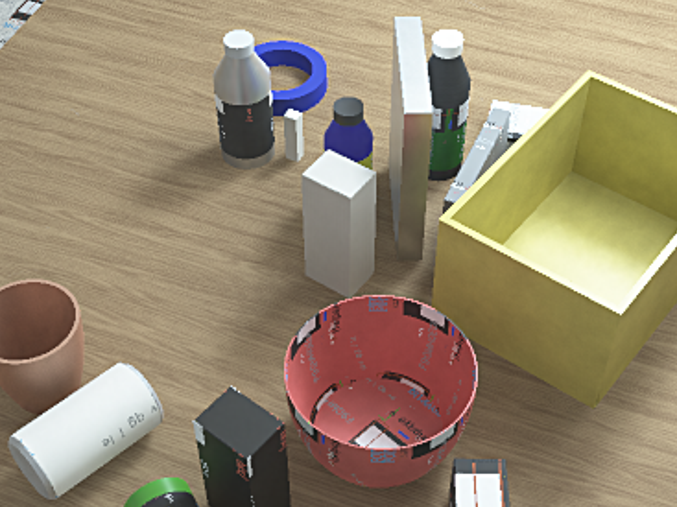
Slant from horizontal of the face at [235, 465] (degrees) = 90
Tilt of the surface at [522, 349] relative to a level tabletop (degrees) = 90
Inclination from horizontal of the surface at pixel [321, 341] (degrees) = 82
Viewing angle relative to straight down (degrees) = 43
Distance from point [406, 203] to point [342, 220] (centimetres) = 8.0
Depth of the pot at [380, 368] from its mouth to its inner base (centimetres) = 9.2
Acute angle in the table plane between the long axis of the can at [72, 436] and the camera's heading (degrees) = 47
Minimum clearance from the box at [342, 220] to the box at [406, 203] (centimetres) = 2.9
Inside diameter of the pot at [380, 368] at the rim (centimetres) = 15.9
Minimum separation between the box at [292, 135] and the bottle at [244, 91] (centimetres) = 1.4
